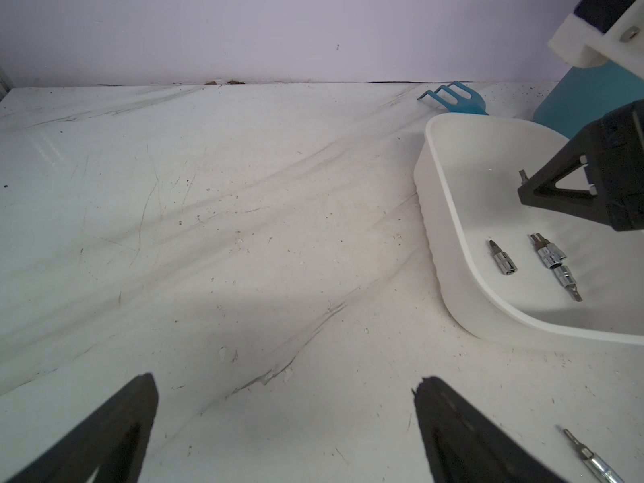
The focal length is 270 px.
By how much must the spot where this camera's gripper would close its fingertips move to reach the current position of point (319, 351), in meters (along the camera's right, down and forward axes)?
(0.008, 0.037, 0.135)

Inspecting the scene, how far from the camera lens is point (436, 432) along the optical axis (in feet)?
0.314

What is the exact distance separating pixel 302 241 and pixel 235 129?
20.7 cm

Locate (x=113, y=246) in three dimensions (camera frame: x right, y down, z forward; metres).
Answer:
(-0.213, 0.005, 0.253)

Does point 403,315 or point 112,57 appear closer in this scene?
point 403,315

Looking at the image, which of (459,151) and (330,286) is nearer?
(330,286)

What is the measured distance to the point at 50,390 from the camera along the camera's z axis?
0.598ft

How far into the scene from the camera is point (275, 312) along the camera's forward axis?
0.242 meters

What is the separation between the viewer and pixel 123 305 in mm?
224

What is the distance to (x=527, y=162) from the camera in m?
0.365

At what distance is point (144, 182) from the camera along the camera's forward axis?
305 millimetres

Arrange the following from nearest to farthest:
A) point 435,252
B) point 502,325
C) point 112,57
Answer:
point 502,325 → point 435,252 → point 112,57

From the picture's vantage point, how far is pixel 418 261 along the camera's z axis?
0.295m

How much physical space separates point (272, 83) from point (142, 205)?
0.305m

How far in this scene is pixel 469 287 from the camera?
223 millimetres

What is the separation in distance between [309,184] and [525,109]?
0.419 metres

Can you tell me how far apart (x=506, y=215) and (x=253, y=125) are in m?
0.345

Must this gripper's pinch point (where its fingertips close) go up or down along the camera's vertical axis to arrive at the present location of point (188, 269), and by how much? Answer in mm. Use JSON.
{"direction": "up", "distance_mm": 23}

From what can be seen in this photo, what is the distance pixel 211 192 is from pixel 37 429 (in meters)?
0.236

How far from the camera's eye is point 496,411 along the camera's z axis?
8.94 inches

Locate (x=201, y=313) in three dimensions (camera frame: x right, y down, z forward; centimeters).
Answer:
(-10.8, 6.0, 23.1)

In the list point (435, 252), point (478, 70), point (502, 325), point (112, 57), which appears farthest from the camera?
point (478, 70)

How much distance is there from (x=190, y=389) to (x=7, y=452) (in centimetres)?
12.0

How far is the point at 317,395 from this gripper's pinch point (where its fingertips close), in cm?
13.2

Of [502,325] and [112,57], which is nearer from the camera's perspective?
[502,325]

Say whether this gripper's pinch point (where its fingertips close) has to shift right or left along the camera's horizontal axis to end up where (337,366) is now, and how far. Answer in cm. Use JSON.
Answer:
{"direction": "right", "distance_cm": 2.2}

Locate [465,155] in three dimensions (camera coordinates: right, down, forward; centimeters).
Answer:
(18.1, -10.4, 37.3)
